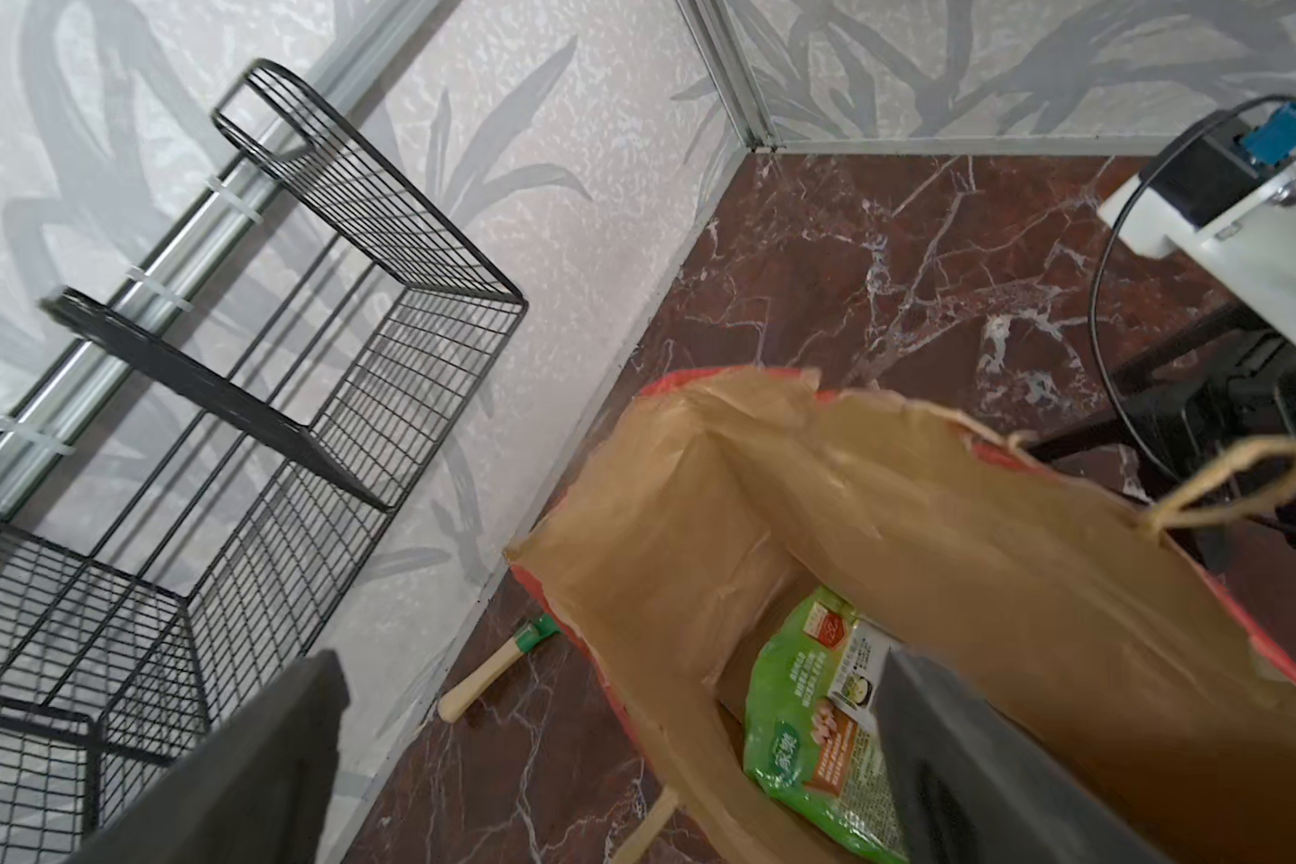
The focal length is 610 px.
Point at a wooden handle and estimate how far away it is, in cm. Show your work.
Pixel: (469, 690)
Edges: (440, 717), (516, 642)
Size in the image = sqrt((516 - 440)**2 + (717 - 642)**2) = 107 px
True size ~ 8.9 cm
Distance from the camera = focal length * true size / size in the image = 610 * 8.9 / 107 = 50.7 cm
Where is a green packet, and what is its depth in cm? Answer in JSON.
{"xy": [812, 749], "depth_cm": 37.1}
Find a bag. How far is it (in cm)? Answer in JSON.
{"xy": [752, 490], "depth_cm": 36.2}
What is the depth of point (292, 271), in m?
0.454
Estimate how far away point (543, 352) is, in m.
0.644
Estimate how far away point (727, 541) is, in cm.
38.7
